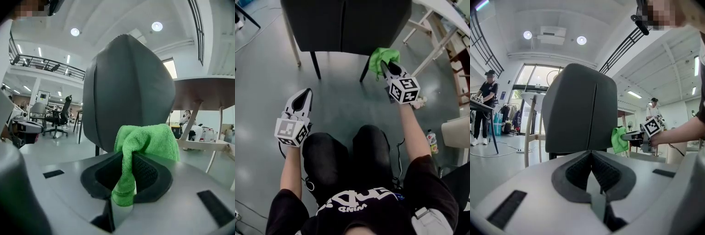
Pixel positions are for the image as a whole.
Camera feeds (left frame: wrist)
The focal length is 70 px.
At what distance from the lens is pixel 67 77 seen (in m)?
3.34

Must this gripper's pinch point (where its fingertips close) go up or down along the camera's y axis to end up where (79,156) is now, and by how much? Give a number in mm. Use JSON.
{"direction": "down", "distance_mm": 500}

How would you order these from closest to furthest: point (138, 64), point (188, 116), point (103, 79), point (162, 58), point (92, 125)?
point (138, 64) < point (103, 79) < point (92, 125) < point (188, 116) < point (162, 58)

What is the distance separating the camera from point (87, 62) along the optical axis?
4.36 m

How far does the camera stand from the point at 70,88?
13.363 feet

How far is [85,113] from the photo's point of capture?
30.1 cm

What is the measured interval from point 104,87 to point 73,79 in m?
4.77

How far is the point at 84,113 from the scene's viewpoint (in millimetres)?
316

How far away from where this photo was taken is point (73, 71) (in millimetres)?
3895

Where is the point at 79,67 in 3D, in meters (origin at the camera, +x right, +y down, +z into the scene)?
(-2.888, -3.600, 4.182)

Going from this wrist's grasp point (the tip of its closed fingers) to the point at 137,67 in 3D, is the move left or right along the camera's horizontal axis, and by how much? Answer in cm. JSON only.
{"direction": "right", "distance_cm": 3.0}

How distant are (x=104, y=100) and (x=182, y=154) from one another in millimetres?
1637

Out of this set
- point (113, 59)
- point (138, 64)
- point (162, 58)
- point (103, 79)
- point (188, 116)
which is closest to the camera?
point (138, 64)

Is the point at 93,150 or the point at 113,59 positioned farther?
the point at 93,150

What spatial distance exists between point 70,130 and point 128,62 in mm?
3141

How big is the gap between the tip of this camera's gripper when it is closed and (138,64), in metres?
0.17

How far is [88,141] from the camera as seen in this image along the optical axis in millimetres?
1579

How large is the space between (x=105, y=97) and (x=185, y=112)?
2.57 m

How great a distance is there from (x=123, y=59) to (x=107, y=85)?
7.7cm

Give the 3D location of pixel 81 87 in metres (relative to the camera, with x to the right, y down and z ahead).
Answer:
(-2.289, -1.857, 4.002)

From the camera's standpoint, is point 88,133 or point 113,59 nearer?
point 113,59

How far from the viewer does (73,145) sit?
48.27 inches

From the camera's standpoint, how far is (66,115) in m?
1.73

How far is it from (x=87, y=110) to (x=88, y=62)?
619.9 cm

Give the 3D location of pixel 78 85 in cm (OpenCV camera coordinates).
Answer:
(-243.0, -196.6, 387.4)

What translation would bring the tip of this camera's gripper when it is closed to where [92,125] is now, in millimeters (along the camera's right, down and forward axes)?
(-100, -22, 148)
